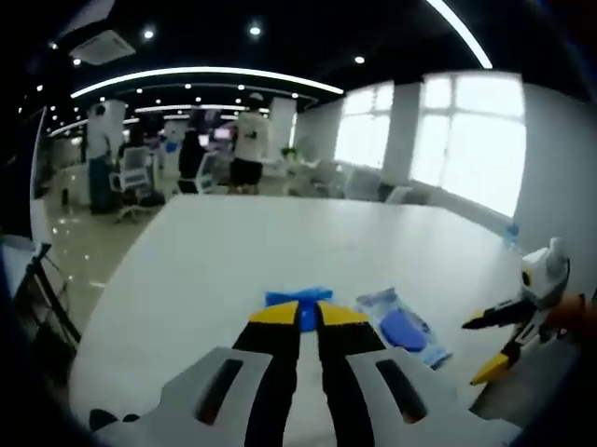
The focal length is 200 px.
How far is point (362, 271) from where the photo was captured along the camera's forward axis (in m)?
0.506

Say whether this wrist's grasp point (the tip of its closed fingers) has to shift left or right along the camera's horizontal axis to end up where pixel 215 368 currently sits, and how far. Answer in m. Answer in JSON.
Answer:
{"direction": "left", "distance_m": 0.030}

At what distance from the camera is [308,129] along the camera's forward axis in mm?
5834

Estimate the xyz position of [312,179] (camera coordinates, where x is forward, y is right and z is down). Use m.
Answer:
(3.244, 0.090, -0.652)

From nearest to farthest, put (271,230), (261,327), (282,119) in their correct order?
(261,327), (271,230), (282,119)

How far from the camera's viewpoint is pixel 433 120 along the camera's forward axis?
2174mm

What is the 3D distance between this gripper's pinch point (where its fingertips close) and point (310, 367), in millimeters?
199

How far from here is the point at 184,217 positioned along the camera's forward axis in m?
0.654

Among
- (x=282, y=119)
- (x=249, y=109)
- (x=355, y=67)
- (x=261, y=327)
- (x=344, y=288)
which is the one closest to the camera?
(x=261, y=327)

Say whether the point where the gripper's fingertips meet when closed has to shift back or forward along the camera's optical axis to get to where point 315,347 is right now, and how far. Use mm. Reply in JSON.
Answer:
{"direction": "forward", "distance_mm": 144}

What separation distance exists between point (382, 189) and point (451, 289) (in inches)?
91.47

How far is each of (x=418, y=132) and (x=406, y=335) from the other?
3025 millimetres

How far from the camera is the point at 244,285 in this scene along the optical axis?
1.277ft

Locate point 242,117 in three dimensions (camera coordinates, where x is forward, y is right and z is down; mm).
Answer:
(2220, -816, -1296)

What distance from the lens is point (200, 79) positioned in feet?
11.249

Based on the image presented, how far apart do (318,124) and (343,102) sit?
4.224ft

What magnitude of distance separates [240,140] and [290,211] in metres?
1.893

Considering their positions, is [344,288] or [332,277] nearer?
[344,288]

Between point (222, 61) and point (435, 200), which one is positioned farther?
point (222, 61)

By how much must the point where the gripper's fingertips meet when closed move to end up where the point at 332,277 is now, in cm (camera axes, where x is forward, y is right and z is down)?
(34.5, 6.6, 9.3)

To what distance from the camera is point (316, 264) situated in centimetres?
51.8

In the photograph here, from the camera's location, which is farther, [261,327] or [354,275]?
[354,275]

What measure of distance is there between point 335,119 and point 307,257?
16.084 ft

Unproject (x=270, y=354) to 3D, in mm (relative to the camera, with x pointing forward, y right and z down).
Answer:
(62, -14, 52)

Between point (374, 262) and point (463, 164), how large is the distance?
2.319 m

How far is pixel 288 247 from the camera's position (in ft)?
1.907

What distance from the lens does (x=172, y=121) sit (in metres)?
4.012
